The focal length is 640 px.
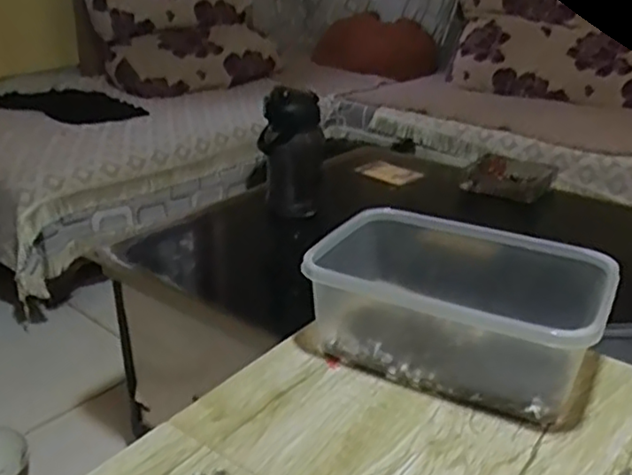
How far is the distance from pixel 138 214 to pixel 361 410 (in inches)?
45.49

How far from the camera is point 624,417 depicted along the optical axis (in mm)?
499

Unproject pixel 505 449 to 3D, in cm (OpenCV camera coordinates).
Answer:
(13.9, 15.5, 46.8)

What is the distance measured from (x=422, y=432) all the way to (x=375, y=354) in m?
0.085

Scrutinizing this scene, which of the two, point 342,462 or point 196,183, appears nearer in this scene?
point 342,462

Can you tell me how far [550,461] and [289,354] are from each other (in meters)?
0.227

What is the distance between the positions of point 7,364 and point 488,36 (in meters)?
1.715

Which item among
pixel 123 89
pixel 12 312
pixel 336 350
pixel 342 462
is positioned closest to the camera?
pixel 342 462

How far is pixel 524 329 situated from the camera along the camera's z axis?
1.550ft

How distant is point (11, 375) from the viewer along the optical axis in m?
1.445

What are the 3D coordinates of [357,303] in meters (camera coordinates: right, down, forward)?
(0.040, 0.064, 0.622)

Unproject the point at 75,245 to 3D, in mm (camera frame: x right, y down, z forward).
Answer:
(-538, 19, 1436)

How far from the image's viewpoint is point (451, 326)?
60.3 centimetres

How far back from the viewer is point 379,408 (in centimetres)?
50.8

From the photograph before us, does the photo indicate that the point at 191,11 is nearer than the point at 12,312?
No

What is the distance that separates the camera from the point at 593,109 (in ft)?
6.206

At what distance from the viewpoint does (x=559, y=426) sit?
1.608 feet

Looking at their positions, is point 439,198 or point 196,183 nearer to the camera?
point 439,198

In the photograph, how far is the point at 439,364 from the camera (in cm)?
55.4

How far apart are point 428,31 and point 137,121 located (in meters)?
1.210

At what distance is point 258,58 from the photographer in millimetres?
2218

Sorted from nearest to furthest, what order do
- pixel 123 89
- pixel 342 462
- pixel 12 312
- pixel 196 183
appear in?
pixel 342 462, pixel 12 312, pixel 196 183, pixel 123 89

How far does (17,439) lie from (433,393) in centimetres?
82.6
